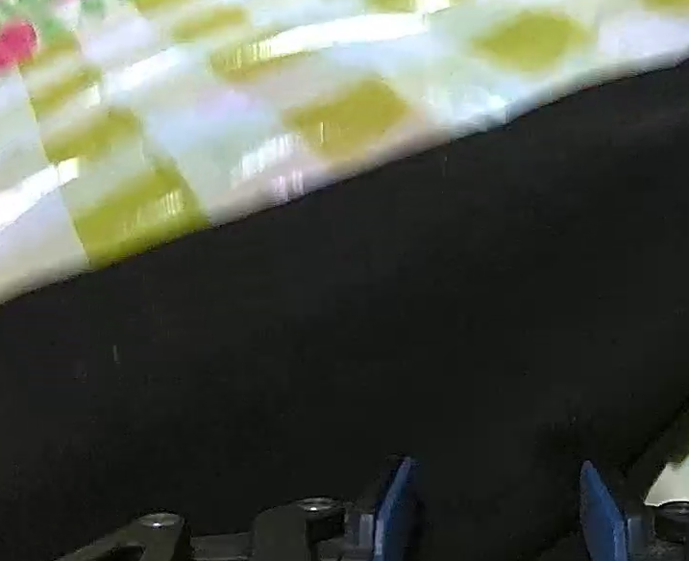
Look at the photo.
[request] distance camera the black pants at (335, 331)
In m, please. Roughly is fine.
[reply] 0.18 m
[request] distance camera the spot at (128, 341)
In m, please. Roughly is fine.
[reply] 0.21 m
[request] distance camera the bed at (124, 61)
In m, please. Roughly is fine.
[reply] 0.47 m
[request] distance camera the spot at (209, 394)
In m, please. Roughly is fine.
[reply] 0.18 m
